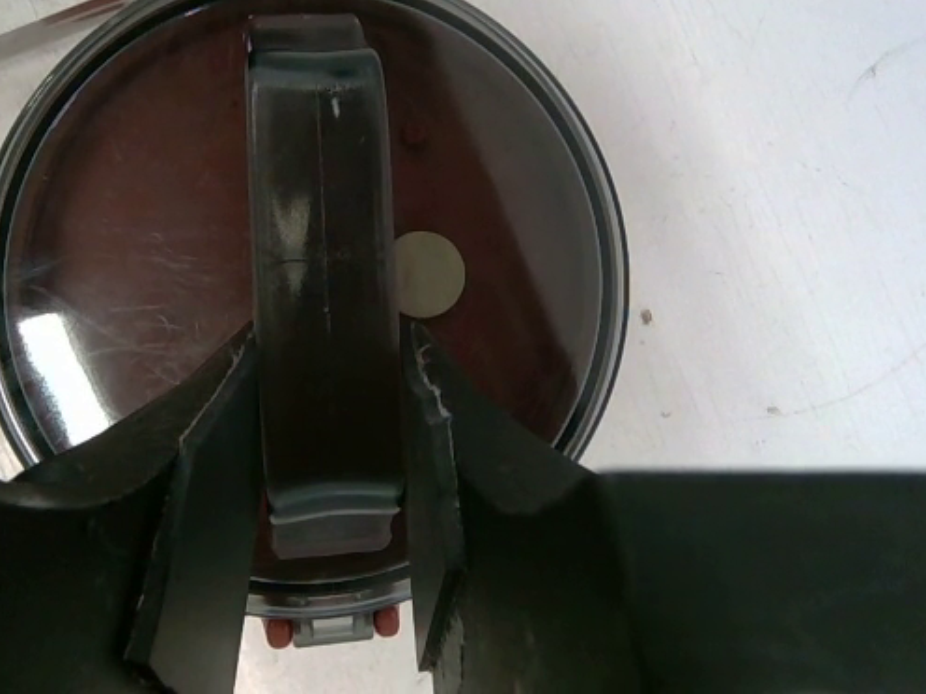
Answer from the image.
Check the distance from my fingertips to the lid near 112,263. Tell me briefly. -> Something like 5.0 cm.
